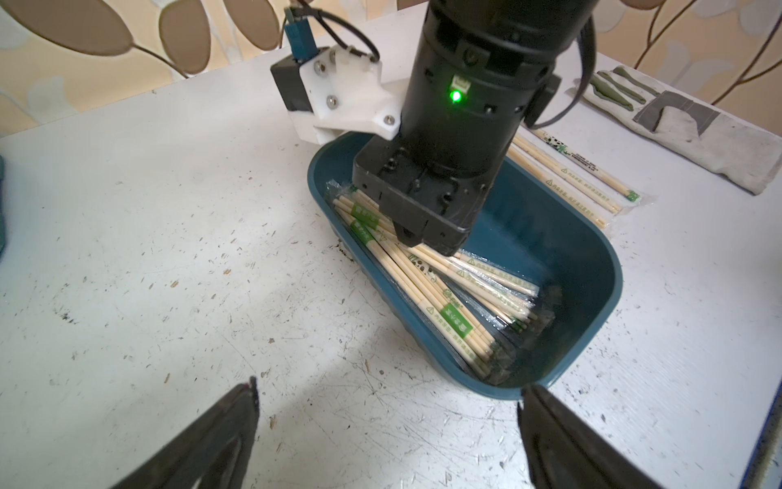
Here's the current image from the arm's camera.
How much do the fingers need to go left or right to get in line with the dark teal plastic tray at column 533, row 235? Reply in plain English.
The TCP must translate sideways to align with the dark teal plastic tray, by 13.5 cm to the right.
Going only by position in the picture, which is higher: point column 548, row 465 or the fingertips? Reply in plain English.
In the picture, the fingertips appear higher than point column 548, row 465.
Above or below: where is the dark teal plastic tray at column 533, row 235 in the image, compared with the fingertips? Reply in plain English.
In the image, the dark teal plastic tray at column 533, row 235 is above the fingertips.
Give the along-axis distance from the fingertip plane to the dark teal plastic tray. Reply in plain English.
The forward distance from the fingertips along the gripper's pointing direction to the dark teal plastic tray is 16.9 cm.
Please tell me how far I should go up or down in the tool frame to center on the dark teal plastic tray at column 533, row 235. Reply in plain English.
For the arm to point straight at the dark teal plastic tray at column 533, row 235, its up/down shift in the gripper's frame is 2.2 cm down.
